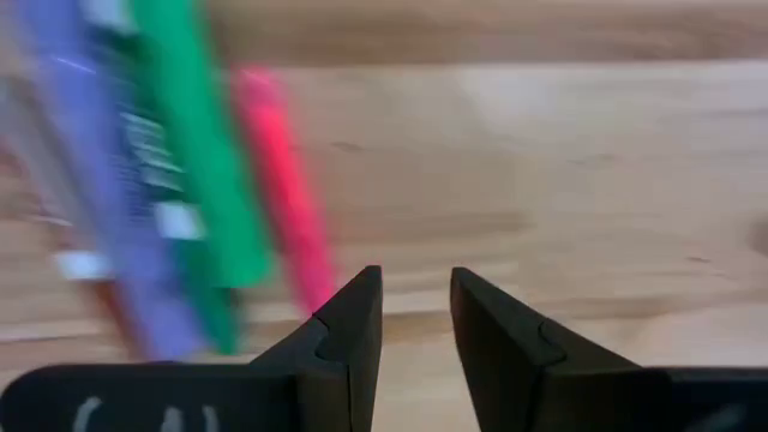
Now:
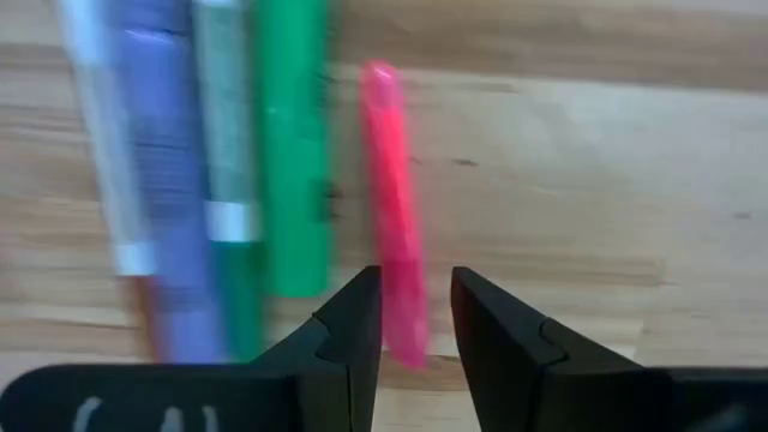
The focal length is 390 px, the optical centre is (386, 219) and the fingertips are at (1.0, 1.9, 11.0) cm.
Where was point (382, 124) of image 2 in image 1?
[265, 122]
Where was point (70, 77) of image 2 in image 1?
out of view
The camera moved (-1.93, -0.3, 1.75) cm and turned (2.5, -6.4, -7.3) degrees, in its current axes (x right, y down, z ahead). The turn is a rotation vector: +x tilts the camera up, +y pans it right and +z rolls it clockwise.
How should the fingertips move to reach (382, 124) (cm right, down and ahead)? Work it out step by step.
In image 1: (265, 122)
Lens distortion: small
Without the rotation = (265, 122) rotated by (-2.5, 6.4, 7.3) degrees = (324, 131)
Shift in x = 324 - 382 = -58 px
Pixels from centre = 324 - 386 = -62 px
Depth = (focal length * move right - pixels from centre * move ahead) / shift = (390 * (-1.93) - (-62) * 1.75) / (-58) = (-752.7 - (-108.5)) / (-58) = -644.2 / (-58) = 11.1 cm
Right of the camera = (x - centre x) * depth / focal length = (382 - 386) * 11.1 / 390 = -0.1 cm
Down from the camera = (y - centre y) * depth / focal length = (124 - 219) * 11.1 / 390 = -2.7 cm
From the fingertips = (right, down, depth) - fingertips = (-0.1, -2.7, 11.1) - (1.0, 1.9, 11.0) = (-1.1, -4.6, 0.1) cm
Between the fingers? no
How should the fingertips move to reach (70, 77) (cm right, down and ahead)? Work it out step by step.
In image 1: out of view, so can't triangulate
Depth: about 10.9 cm
Right of the camera: about -9.0 cm
Down from the camera: about -4.0 cm
From the fingertips = (right, down, depth) - fingertips = (-9.0, -4.0, 10.9) - (1.0, 1.9, 11.0) = (-10.0, -5.9, -0.1) cm
Between the fingers? no
